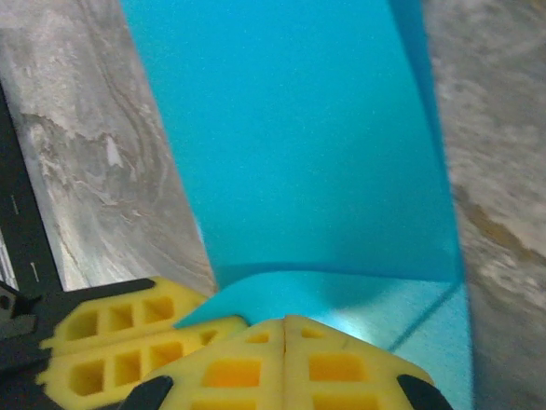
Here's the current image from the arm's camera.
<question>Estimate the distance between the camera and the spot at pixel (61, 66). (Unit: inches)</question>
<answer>Roughly 9.6 inches.</answer>
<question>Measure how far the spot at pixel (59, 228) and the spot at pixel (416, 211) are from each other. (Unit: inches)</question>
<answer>Roughly 15.1 inches.</answer>
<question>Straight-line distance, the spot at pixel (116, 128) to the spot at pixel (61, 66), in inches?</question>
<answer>Roughly 3.6 inches.</answer>
